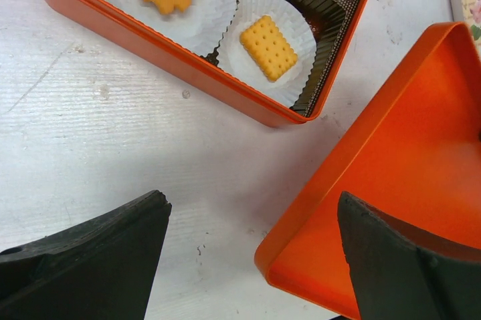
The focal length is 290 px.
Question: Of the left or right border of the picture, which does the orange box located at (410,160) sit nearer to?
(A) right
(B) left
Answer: A

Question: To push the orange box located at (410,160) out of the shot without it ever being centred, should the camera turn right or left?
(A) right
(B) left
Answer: B

